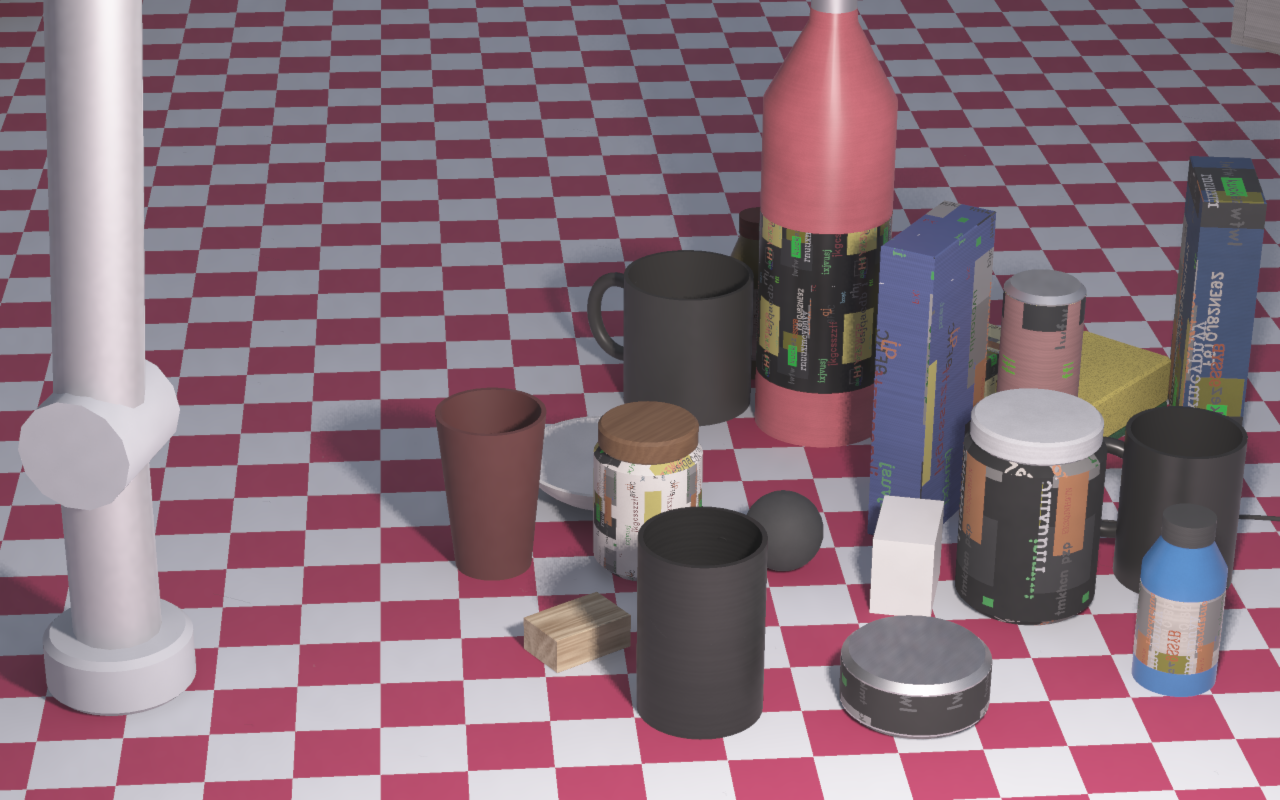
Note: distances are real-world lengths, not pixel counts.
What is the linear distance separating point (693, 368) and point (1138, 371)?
304 mm

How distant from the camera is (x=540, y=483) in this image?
1745mm

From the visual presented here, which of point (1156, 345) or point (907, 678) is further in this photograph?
point (1156, 345)

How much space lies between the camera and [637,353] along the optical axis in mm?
1873

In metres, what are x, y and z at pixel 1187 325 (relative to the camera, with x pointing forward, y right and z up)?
(1.833, 0.366, 0.050)

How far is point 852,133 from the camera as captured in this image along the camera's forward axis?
5.762 feet

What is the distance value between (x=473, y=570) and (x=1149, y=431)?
1.392 feet

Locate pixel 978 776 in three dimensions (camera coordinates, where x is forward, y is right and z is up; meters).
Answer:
(1.491, 0.184, -0.205)

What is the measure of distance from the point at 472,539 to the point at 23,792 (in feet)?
1.077

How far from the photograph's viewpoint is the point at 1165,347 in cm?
200.2

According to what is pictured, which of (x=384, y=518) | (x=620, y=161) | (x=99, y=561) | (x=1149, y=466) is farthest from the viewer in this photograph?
(x=620, y=161)

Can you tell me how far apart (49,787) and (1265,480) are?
2.688 ft

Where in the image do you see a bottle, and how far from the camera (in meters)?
(823, 232), 1.784 meters

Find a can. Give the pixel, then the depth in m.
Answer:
(915, 677), 1.516 m

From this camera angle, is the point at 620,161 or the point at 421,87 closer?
the point at 620,161

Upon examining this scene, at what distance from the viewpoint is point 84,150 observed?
1407 millimetres

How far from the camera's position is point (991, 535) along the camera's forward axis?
5.302ft

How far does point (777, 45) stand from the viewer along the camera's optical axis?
2630mm

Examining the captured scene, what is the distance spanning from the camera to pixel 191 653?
156.2 centimetres
